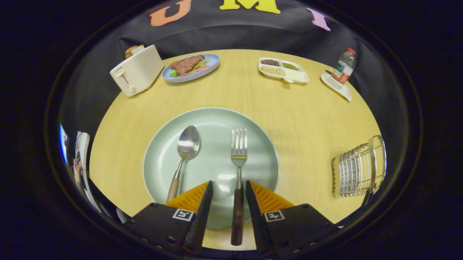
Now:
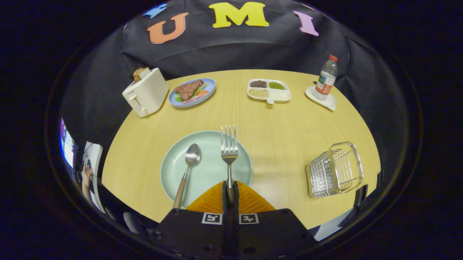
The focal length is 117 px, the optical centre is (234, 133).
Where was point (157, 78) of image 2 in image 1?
[152, 55]
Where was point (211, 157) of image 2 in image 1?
[213, 145]
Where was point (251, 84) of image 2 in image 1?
[262, 62]
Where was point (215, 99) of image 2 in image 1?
[219, 74]
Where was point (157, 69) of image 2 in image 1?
[152, 46]
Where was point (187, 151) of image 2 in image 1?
[181, 137]
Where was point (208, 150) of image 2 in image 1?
[210, 135]
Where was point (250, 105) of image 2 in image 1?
[263, 82]
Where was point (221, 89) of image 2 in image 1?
[226, 65]
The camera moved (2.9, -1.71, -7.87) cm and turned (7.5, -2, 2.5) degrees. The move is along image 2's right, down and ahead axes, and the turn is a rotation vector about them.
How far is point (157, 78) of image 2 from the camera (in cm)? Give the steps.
In image 1: (152, 55)
Lens distortion: too large to triangulate
Estimated depth: about 36.5 cm
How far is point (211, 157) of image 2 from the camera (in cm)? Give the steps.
In image 1: (213, 145)
Lens distortion: too large to triangulate
Estimated depth: about 25.3 cm
